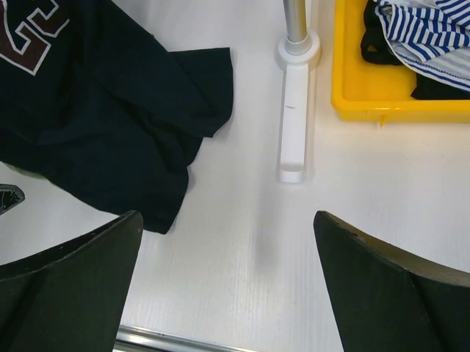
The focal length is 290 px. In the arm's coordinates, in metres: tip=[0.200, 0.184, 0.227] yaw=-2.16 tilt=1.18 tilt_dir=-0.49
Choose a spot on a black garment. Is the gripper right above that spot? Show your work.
Black garment: at (110, 120)
Where the gripper would land: (270, 245)
Offset right in the picture ≈ -0.205 m
Offset up in the picture ≈ 0.164 m
Picture right, in the arm's axes = (cos(yaw), sin(yaw)) = (cos(-2.16), sin(-2.16)) = (-0.556, -0.831)
Picture up, in the arm's axes = (-sin(yaw), cos(yaw)) = (0.831, -0.556)
Move = offset right * picture right + offset up * picture up = -0.205 * (-0.556, -0.831) + 0.164 * (0.831, -0.556) = (0.250, 0.079) m
Target = tip + move = (0.200, 0.184) + (0.250, 0.079) = (0.450, 0.263) m
Distance to move = sqrt(0.250^2 + 0.079^2) = 0.262 m
Lined up (within 0.02 m)? 0.262 >= 0.02, so no
